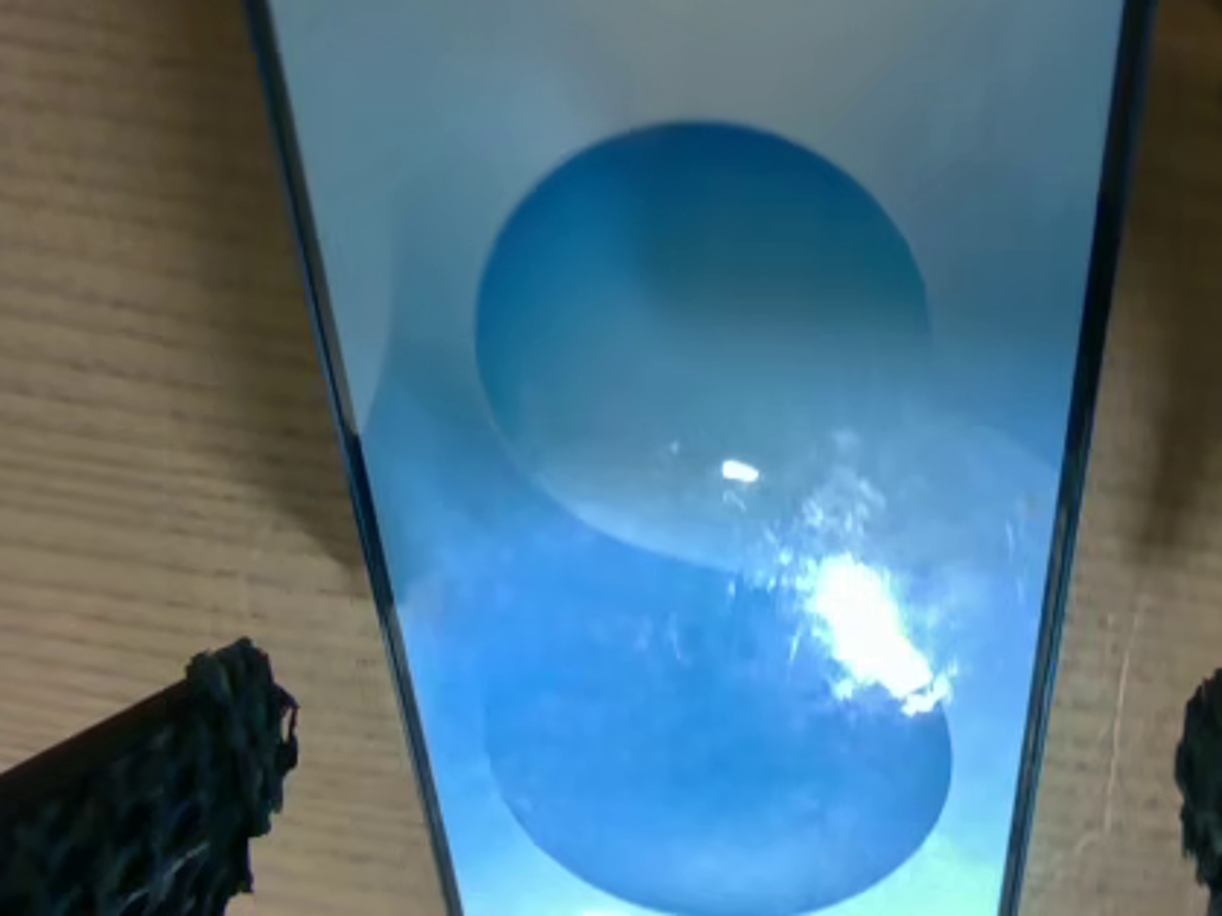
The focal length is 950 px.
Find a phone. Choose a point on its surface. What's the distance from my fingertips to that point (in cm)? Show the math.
Where the fingertips would meet: at (720, 727), depth ≈ 9.5 cm
Phone: at (707, 109), depth ≈ 8.1 cm
Forward = object depth - fingertip depth = 8.1 - 9.5 = -1.4 cm
Right of the fingertips ≈ -0.1 cm
Down from the fingertips ≈ -5.8 cm
Straight-line distance = √(forward² + right² + down²) = √((-1.4)² + (-0.1)² + (-5.8)²) = 6.0 cm
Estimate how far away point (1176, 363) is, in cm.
9.8
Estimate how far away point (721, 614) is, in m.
0.10
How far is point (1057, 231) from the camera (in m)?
0.08
